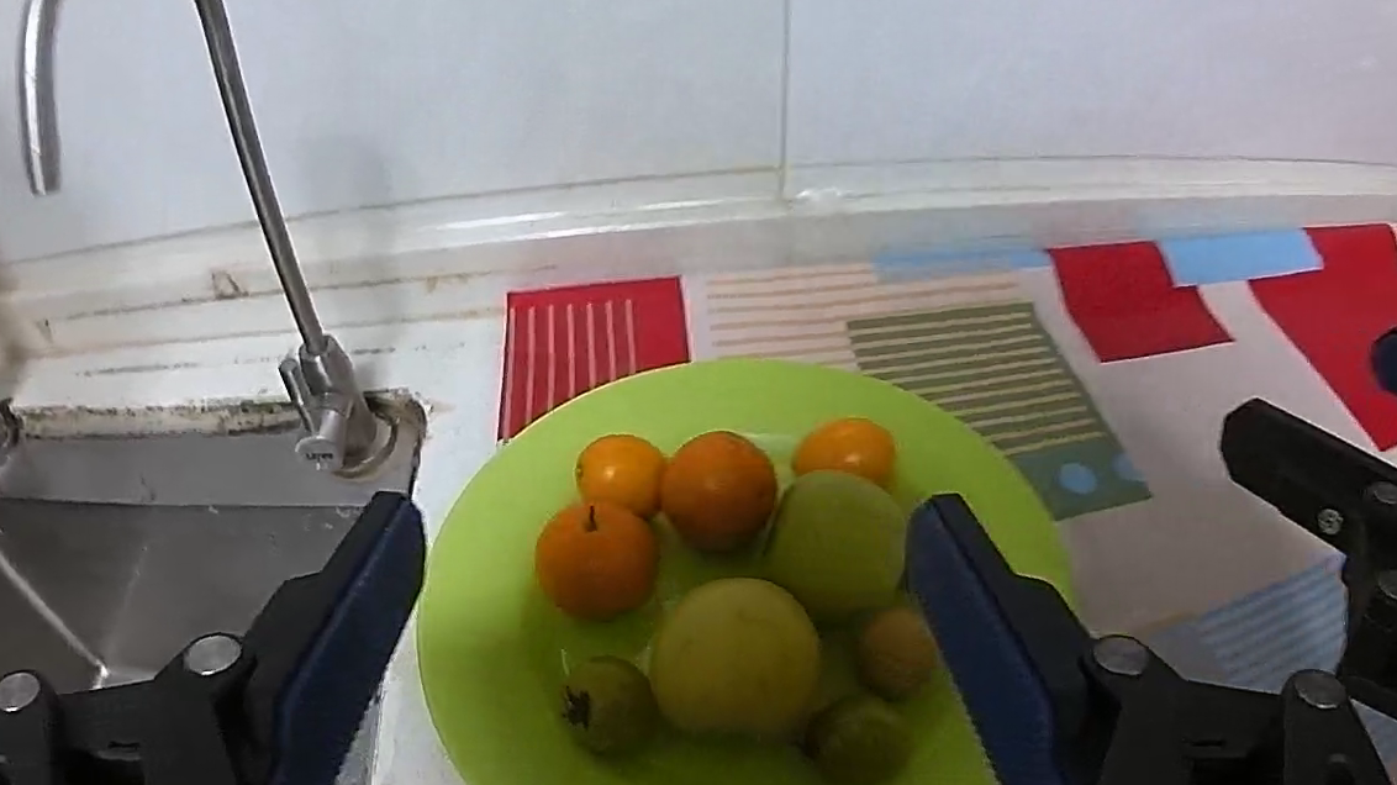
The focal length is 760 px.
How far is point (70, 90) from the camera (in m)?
0.30
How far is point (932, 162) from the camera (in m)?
0.38
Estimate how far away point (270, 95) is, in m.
0.32
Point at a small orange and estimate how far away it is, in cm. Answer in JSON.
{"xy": [596, 553], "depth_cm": 22.6}
